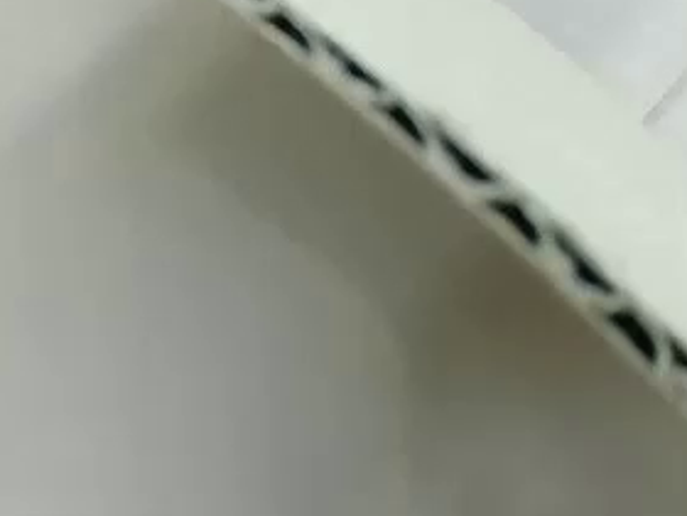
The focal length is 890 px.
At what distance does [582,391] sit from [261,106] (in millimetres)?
124

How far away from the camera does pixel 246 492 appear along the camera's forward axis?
9.46 inches

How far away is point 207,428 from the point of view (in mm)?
244

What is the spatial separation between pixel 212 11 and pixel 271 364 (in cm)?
11.1

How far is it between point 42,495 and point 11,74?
13.3 centimetres

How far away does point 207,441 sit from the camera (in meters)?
0.243

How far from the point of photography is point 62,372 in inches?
9.78

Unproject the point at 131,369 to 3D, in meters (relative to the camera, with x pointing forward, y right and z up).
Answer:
(0.248, -0.060, -0.032)

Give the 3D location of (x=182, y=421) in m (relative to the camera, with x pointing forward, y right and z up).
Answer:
(0.245, -0.045, -0.046)

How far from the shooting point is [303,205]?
0.837 feet

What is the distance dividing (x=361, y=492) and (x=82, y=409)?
8.4 cm

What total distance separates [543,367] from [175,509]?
11.1cm

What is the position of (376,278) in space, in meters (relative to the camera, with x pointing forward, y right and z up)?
(0.251, 0.009, -0.006)

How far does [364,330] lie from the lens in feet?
0.813

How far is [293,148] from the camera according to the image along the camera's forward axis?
25.8cm

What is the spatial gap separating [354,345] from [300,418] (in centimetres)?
2.5

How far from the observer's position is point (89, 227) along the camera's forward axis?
25.6cm

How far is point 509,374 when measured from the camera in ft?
0.801
